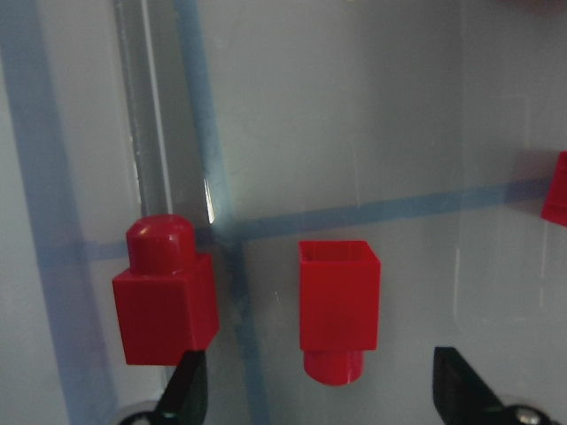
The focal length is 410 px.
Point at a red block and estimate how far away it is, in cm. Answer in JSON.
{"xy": [164, 296], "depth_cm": 15.9}
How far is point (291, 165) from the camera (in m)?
0.187
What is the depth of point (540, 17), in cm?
17.5
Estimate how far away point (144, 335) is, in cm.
16.3
